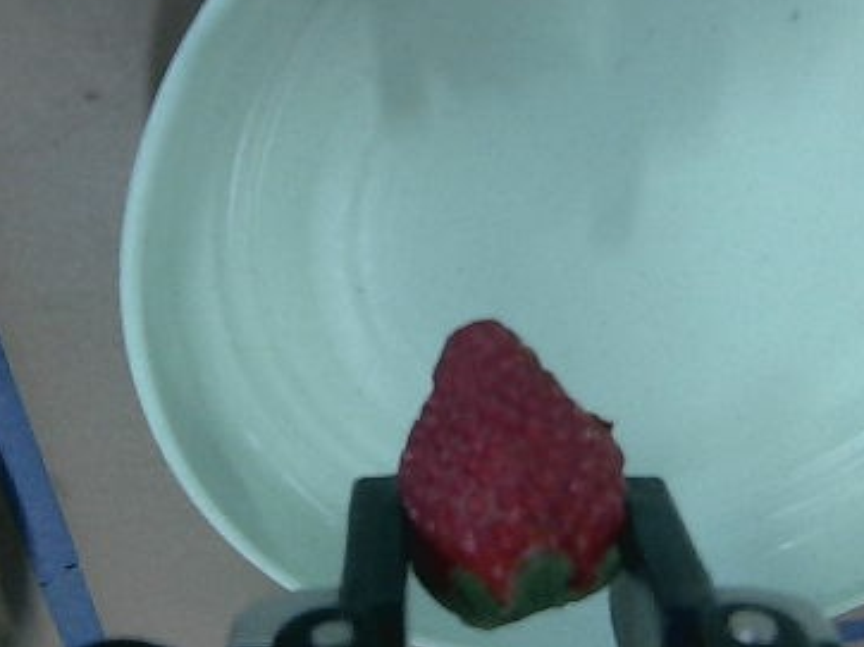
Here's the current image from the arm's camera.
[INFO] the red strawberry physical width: 2.8 centimetres.
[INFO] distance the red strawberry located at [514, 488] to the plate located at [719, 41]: 8.9 centimetres.
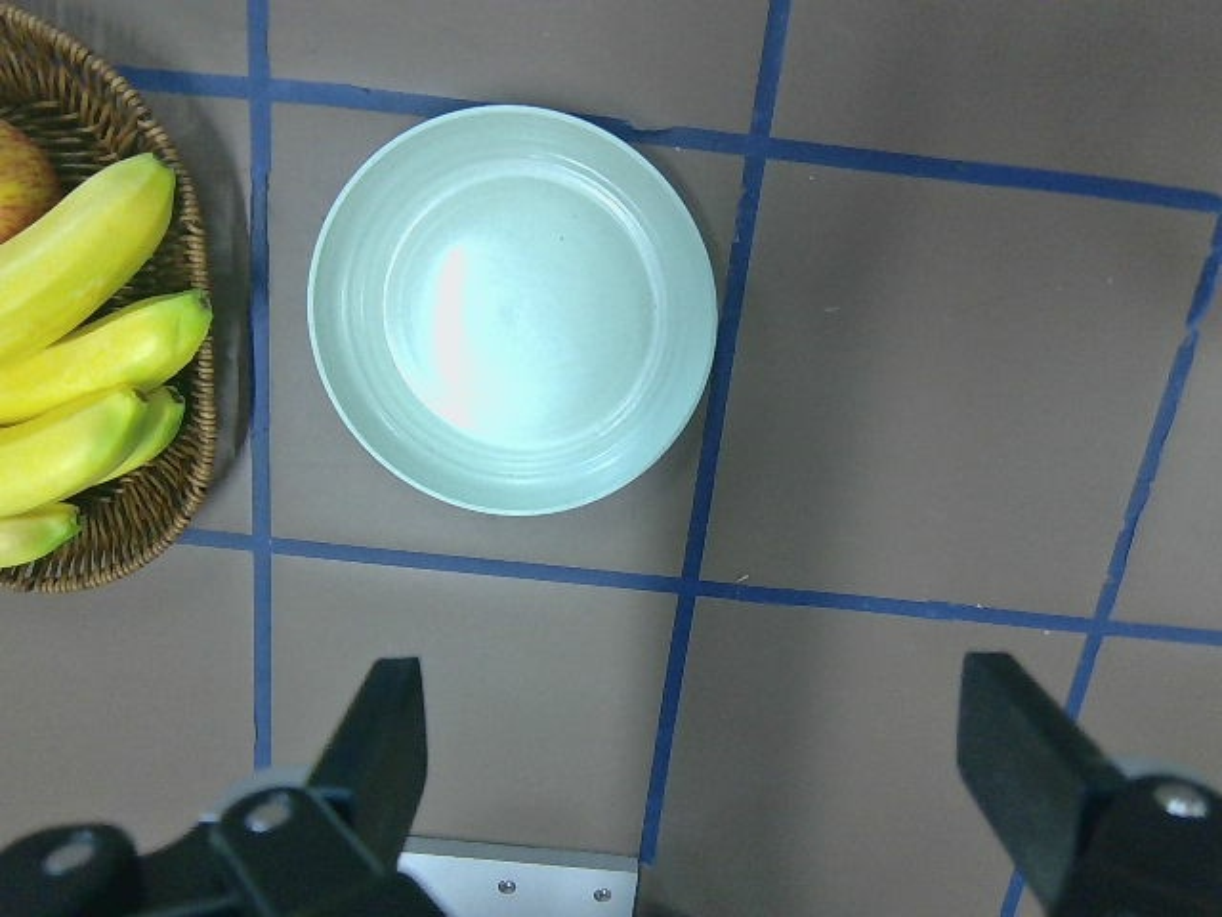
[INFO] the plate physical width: 19.6 centimetres.
